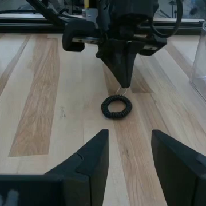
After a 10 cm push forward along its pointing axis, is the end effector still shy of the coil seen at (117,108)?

yep

